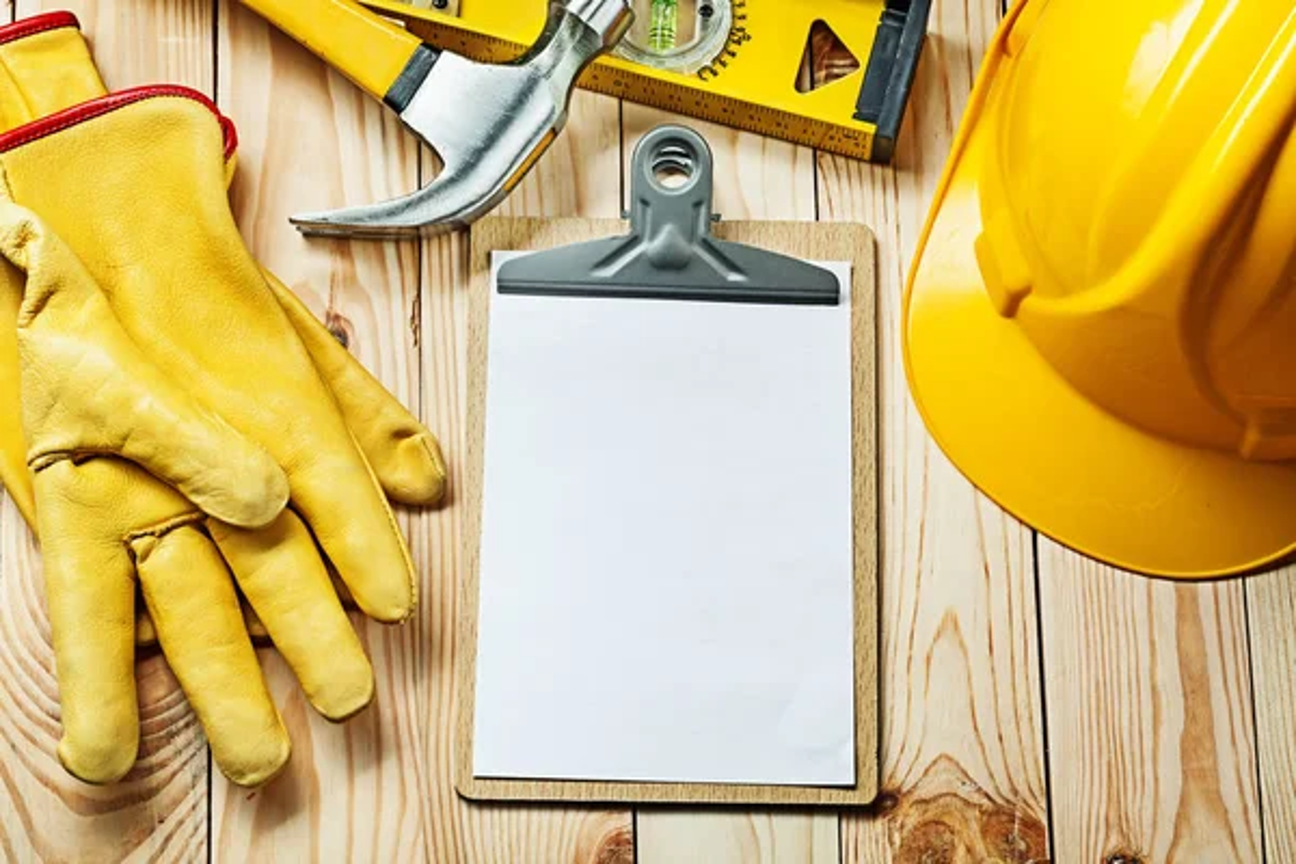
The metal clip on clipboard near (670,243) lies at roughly 86 cm from the camera.
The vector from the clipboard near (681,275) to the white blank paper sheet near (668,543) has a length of 11 cm.
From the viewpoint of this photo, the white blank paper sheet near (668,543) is 86 cm away.
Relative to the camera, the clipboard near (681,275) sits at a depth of 87 cm.
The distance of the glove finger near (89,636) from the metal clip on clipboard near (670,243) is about 27 cm.
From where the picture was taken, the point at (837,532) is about 86 cm away.
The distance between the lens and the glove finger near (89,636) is 80 cm.
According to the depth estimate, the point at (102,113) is 82 cm from the camera.
